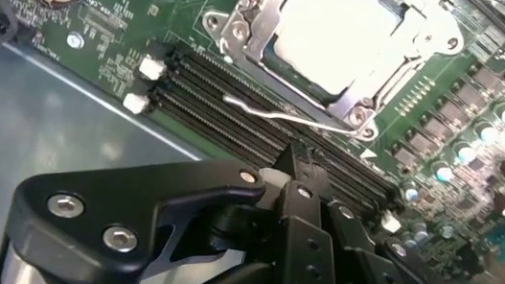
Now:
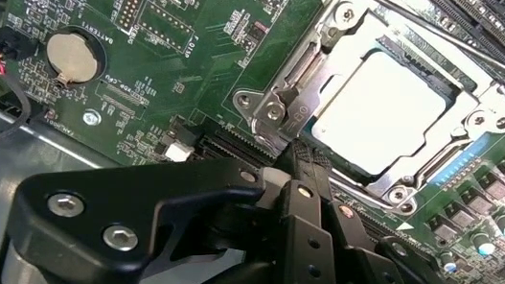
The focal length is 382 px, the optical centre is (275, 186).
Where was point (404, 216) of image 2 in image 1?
[367, 142]
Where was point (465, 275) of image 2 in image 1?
[428, 207]
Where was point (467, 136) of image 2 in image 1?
[419, 57]
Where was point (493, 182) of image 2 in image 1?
[446, 103]
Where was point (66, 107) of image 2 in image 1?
[52, 31]
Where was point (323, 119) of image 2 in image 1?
[284, 36]
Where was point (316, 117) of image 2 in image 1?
[277, 35]
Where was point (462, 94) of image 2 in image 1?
[410, 11]
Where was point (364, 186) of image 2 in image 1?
[326, 108]
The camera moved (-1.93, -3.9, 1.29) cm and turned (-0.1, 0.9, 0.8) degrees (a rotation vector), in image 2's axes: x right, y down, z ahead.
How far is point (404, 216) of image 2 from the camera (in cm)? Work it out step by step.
Match in image 1: (367, 142)
Lens distortion: small
Corrected for the turn = (367, 142) rotated by (0.1, -0.9, -0.8) degrees = (360, 140)
Shift in y = 140 - 216 = -76 px
Pixels from centre = 140 - 186 = -46 px
Depth = (focal length × move down - pixels from centre × move ahead) / shift = (382 × (-3.9) - (-46) × 1.29) / (-76) = (-1489.8 - (-59.34)) / (-76) = -1430.46 / (-76) = 18.8 cm
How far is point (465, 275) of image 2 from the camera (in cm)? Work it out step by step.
Match in image 1: (428, 207)
Lens distortion: small
Corrected for the turn = (428, 207) rotated by (0.1, -0.9, -0.8) degrees = (421, 204)
Shift in y = 204 - 275 = -71 px
Pixels from centre = 204 - 186 = 18 px
Depth = (focal length × move down - pixels from centre × move ahead) / shift = (382 × (-3.9) - 18 × 1.29) / (-71) = (-1489.8 - 23.22) / (-71) = -1513.02 / (-71) = 21.3 cm
